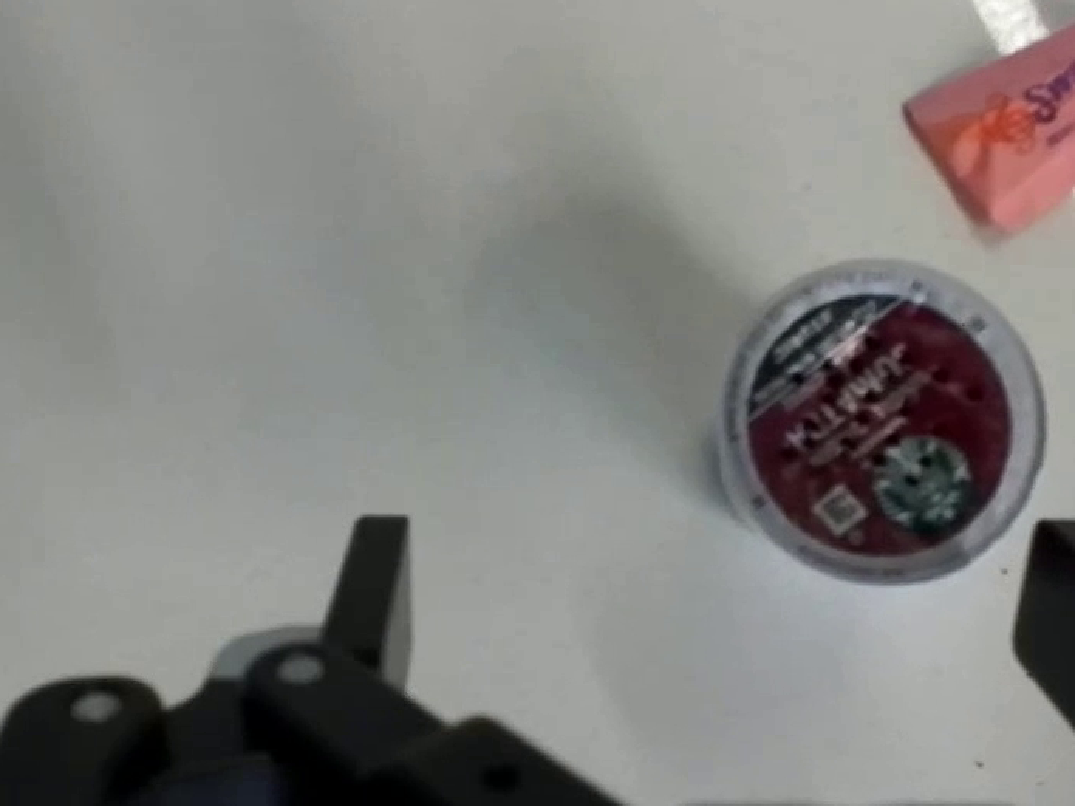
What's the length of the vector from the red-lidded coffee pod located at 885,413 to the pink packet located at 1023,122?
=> 8.3 centimetres
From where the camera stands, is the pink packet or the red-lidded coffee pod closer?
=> the red-lidded coffee pod
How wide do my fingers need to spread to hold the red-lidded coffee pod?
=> 4.9 centimetres
